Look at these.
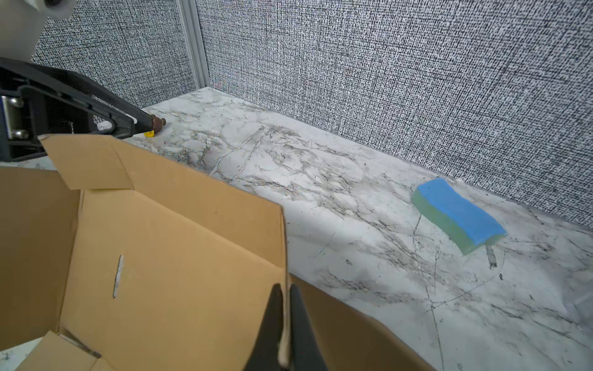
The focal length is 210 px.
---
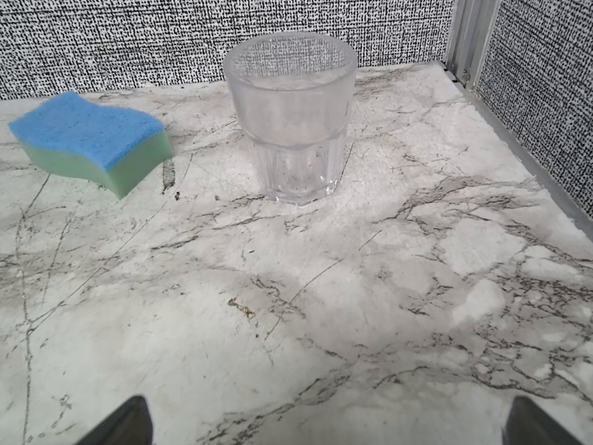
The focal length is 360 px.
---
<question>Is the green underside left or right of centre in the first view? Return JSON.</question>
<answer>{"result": "right"}</answer>
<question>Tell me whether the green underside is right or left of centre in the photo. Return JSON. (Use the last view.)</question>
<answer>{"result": "left"}</answer>
